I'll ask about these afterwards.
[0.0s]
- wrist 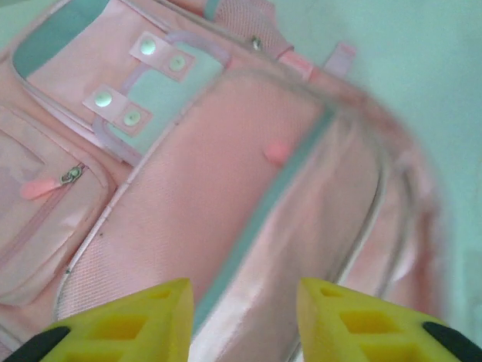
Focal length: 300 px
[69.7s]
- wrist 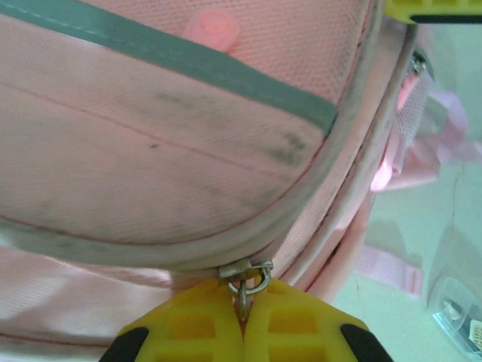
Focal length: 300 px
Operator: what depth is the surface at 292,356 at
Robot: about 60 millimetres
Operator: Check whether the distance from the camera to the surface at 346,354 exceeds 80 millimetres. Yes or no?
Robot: no
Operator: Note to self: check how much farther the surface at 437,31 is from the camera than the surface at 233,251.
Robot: about 284 millimetres
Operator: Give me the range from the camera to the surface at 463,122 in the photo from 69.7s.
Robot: about 342 millimetres
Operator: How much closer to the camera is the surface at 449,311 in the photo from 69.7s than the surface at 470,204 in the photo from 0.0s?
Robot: 68 millimetres
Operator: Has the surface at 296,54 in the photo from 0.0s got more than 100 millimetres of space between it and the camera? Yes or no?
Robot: yes
